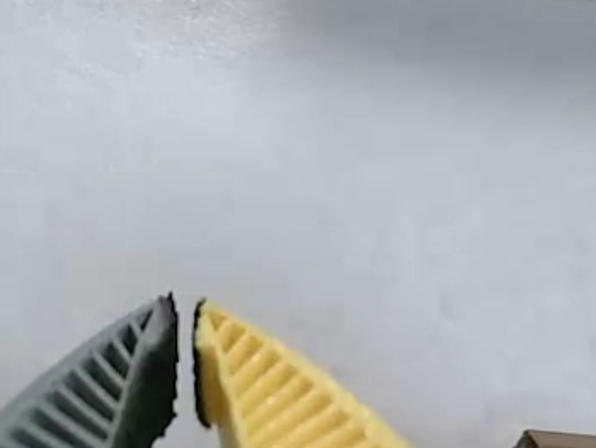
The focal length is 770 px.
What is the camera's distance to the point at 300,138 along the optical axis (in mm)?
314

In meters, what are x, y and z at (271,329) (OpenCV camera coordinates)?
(-0.009, 0.035, 0.255)

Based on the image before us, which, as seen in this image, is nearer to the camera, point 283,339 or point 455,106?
point 283,339

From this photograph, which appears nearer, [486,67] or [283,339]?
[283,339]

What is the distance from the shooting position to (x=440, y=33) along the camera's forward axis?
36.2 cm

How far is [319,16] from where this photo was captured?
365 mm

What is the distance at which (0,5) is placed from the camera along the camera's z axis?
1.150 ft

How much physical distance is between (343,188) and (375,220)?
0.02m

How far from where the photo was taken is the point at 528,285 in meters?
0.27

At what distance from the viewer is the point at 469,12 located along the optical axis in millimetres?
374

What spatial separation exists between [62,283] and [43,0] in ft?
0.54

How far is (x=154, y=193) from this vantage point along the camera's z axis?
0.29 m

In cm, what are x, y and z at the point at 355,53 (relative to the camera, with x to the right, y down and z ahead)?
(2.6, -7.7, 35.0)

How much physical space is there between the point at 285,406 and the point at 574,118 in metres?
0.26

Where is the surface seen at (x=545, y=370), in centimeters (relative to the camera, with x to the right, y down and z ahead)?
(7.8, 4.6, 25.2)

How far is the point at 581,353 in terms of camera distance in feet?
0.84

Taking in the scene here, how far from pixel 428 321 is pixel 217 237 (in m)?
0.08

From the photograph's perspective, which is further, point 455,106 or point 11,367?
point 455,106

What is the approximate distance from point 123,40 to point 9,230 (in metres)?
0.12

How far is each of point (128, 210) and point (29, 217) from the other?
0.119 ft

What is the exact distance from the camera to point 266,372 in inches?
4.51
